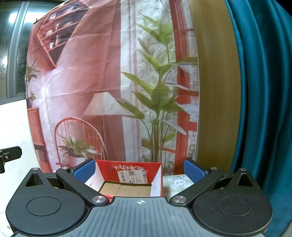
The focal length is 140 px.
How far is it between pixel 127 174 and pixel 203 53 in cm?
76.1

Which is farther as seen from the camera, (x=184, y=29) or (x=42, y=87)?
(x=42, y=87)

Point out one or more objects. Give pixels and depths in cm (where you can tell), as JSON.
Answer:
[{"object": "teal curtain", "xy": [258, 91]}, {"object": "box", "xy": [127, 174], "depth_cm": 64.1}]

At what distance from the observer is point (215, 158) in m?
0.757

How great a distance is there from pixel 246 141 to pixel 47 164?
58.37 inches

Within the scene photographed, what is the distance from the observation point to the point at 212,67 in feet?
2.056

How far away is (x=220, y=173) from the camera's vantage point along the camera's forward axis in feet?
0.260

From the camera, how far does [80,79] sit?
73.2 centimetres

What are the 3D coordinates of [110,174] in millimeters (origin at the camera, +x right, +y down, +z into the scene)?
(-154, 238, 657)

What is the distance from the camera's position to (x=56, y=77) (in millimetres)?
762

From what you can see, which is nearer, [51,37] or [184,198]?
[184,198]

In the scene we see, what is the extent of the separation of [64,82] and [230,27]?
3.649 ft

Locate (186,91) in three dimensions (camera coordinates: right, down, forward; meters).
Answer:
(0.238, -0.187, 0.666)

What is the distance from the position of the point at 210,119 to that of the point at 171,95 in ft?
0.875

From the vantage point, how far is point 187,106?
68.7 cm

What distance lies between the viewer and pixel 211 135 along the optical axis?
72.8cm

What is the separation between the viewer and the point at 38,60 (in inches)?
29.80
